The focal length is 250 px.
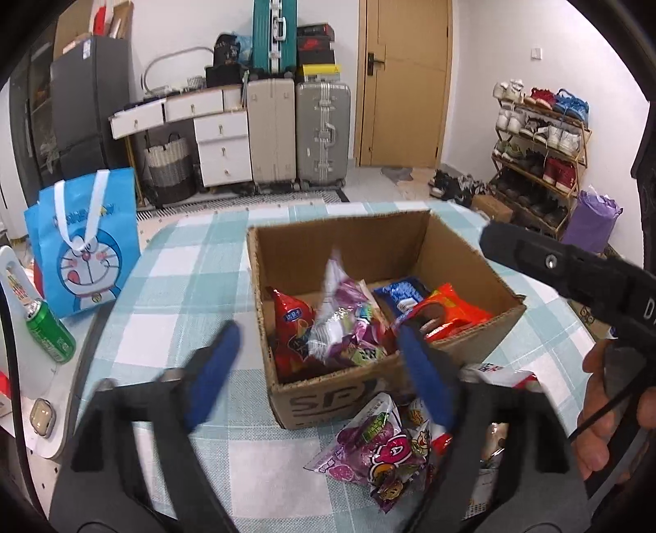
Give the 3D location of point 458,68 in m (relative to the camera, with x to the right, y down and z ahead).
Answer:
(1.382, -1.901, 1.717)

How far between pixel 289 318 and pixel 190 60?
2.153 meters

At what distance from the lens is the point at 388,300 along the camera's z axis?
0.267m

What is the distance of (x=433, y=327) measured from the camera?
173mm

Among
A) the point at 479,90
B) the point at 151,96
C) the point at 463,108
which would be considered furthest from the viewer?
the point at 463,108

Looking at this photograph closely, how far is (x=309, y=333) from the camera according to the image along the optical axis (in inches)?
7.18

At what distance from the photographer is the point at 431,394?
7.2 cm

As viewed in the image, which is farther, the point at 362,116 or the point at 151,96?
the point at 362,116

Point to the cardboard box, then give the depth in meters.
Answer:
[472, 349], 0.153 meters

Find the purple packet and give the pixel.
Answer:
[349, 324]

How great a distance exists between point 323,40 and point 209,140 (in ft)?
3.447

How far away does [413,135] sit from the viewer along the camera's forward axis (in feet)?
7.088

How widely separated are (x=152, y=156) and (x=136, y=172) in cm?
32.2

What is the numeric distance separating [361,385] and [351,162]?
2.323m

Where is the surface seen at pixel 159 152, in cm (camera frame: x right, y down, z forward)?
(-108.1, -70.3, 133.4)

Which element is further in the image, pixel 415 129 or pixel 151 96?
pixel 415 129

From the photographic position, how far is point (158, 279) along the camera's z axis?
0.326m

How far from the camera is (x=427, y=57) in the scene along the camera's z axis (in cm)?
166.9

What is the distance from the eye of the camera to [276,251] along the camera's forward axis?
0.248 meters
